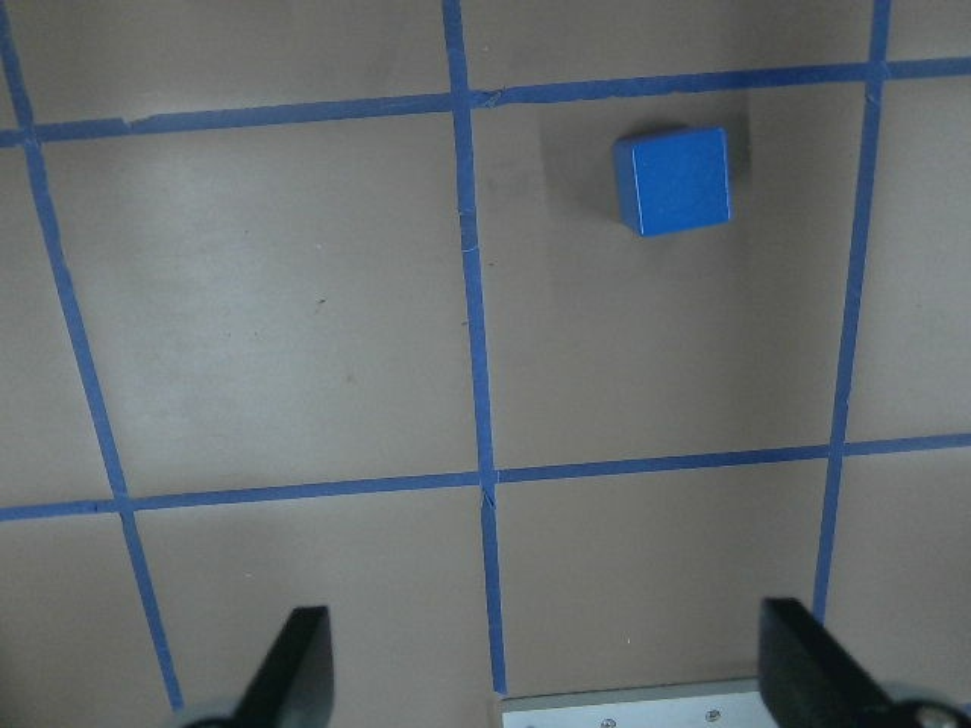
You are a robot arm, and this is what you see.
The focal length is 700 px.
(1) My fingers vs the blue block: how far apart, left to right? (in centimeters)
Solution: right 8.1 cm
(2) How far ahead of your fingertips is the blue block, counting only the way the gripper faces? (in centimeters)
Solution: 22.0 cm
(3) The blue block: how far above or below the gripper axis, as the wrist camera sees it? (in centimeters)
Solution: up 13.5 cm
